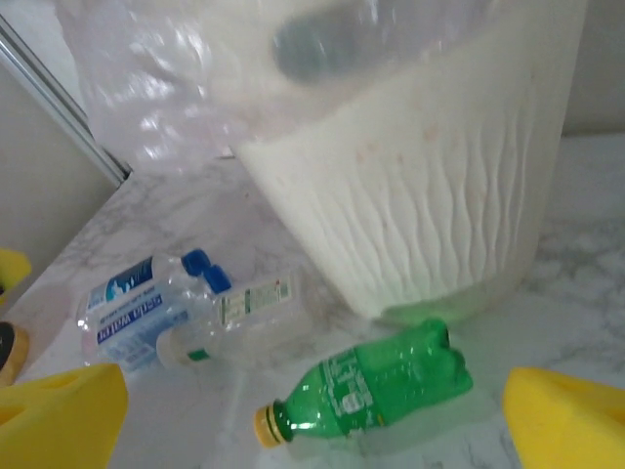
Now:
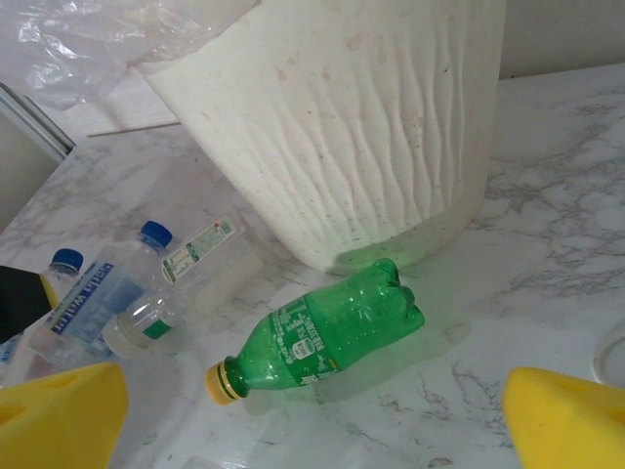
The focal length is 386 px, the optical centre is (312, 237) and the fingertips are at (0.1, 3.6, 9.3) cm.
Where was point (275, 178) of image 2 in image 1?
[337, 238]
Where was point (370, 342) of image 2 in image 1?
[417, 401]
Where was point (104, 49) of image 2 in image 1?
[210, 136]
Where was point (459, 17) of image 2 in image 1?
[528, 111]
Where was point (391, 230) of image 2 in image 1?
[442, 289]
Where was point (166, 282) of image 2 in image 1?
[219, 320]
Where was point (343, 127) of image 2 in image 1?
[409, 201]
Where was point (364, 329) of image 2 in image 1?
[413, 387]
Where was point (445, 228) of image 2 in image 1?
[496, 289]
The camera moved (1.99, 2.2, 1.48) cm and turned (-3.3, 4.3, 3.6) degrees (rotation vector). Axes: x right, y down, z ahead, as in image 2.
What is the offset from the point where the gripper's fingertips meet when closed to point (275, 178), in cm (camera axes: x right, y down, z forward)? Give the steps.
In image 1: (337, 238)
Lens distortion: small
With the camera's turn undone = (337, 238) rotated by (3.3, -4.3, -3.6) degrees = (307, 215)
Disparity in y = 215 − 178 = 37 px
Pixels from centre = 215 − 237 = -22 px
Depth = (focal length × move down − pixels from centre × move ahead) / disparity = (386 × 2.2 − (-22) × 1.48) / 37 = (849.2 − (-32.56)) / 37 = 881.76 / 37 = 23.8 cm
Right of the camera = (x − centre x) × depth / focal length = (275 − 312) × 23.8 / 386 = -2.3 cm
Down from the camera = (y − centre y) × depth / focal length = (178 − 237) × 23.8 / 386 = -3.6 cm
From the fingertips = (right, down, depth) − fingertips = (-2.3, -3.6, 23.8) − (0.1, 3.6, 9.3) = (-2.4, -7.2, 14.5) cm
Between the fingers? no
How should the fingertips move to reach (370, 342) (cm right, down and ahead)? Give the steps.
In image 1: (417, 401)
Lens distortion: small
With the camera's turn undone = (417, 401) rotated by (3.3, -4.3, -3.6) degrees = (393, 367)
Disparity in y = 367 − 342 = 25 px
Pixels from centre = 367 − 237 = 130 px
Depth = (focal length × move down − pixels from centre × move ahead) / disparity = (386 × 2.2 − 130 × 1.48) / 25 = (849.2 − 192.4) / 25 = 656.8 / 25 = 26.3 cm
Right of the camera = (x − centre x) × depth / focal length = (370 − 312) × 26.3 / 386 = 4.0 cm
Down from the camera = (y − centre y) × depth / focal length = (342 − 237) × 26.3 / 386 = 7.2 cm
From the fingertips = (right, down, depth) − fingertips = (4.0, 7.2, 26.3) − (0.1, 3.6, 9.3) = (3.9, 3.6, 17.0) cm
Between the fingers? no
